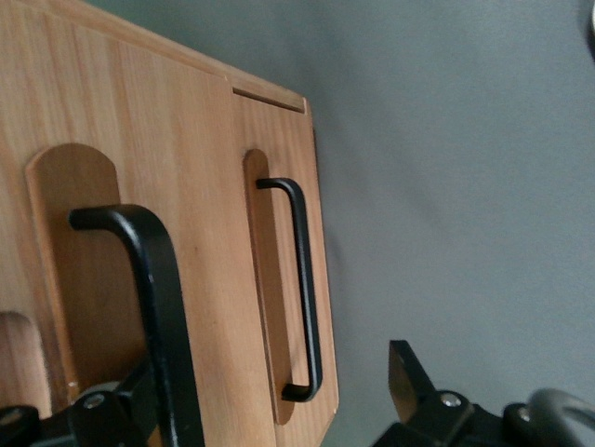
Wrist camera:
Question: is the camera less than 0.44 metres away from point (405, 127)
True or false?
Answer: True.

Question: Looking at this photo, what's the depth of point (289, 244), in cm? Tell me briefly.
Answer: Along the camera's viewing axis, point (289, 244) is 27.6 centimetres out.

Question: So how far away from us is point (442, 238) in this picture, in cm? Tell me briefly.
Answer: Relative to the camera, point (442, 238) sits at a depth of 33.0 centimetres.

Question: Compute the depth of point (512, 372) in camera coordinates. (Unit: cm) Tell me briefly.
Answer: The depth of point (512, 372) is 32.7 centimetres.

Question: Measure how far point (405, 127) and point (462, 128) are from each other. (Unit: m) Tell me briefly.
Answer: The straight-line distance between point (405, 127) and point (462, 128) is 0.048 metres.

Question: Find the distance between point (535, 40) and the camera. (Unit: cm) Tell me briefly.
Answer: Point (535, 40) lies at roughly 27.7 centimetres from the camera.

